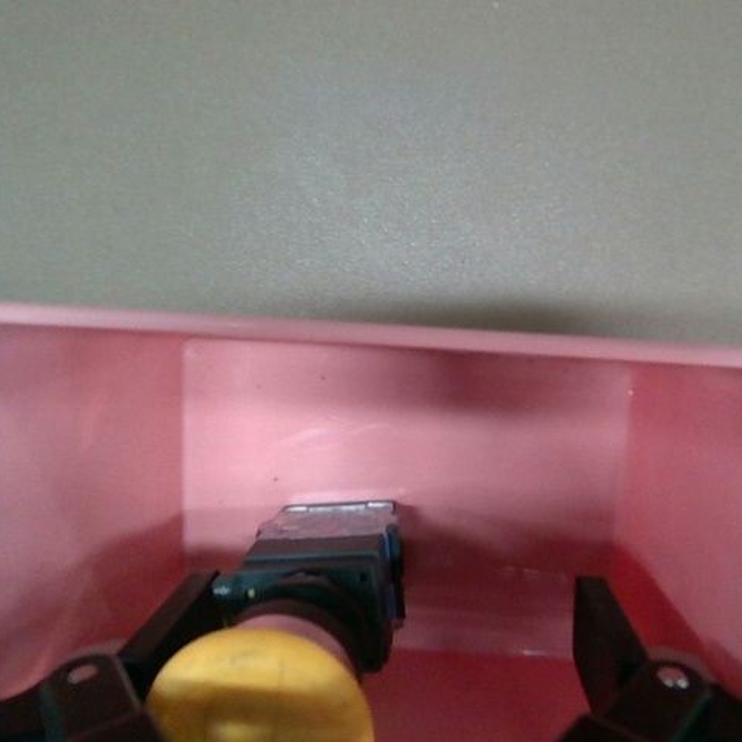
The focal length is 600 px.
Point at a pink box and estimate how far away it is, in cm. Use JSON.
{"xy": [718, 466], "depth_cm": 12.7}
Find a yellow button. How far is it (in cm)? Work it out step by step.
Location: (260, 694)
Endpoints: (153, 683), (359, 683)
Apparent span = 359 - 153 = 206 px
Actual span ~ 3.4 cm
Depth = focal length * actual span / apparent span = 600 * 3.4 / 206 = 9.9 cm
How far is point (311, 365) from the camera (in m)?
0.171
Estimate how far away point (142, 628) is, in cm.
12.2
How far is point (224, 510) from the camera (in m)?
0.177
